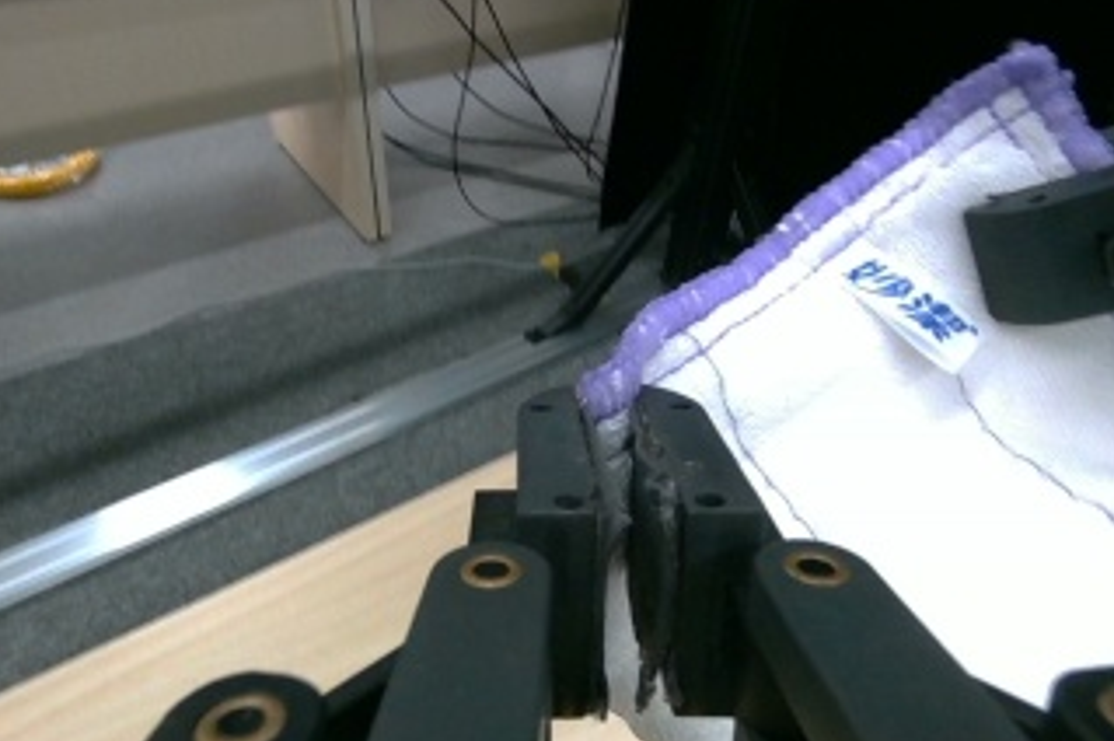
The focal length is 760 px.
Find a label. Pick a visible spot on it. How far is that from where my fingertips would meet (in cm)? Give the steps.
Where the fingertips would meet: at (609, 445), depth ≈ 11.4 cm
Label: at (895, 291), depth ≈ 13.4 cm
Forward = object depth − fingertip depth = 13.4 − 11.4 = 2.0 cm
Right of the fingertips ≈ 5.3 cm
Down from the fingertips ≈ -2.6 cm
Straight-line distance = √(forward² + right² + down²) = √(2.0² + 5.3² + (-2.6)²) = 6.2 cm
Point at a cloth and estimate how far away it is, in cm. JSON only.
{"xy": [993, 452], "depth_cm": 14.2}
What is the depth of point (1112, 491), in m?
0.15
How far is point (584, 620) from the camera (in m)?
0.08
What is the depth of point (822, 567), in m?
0.07
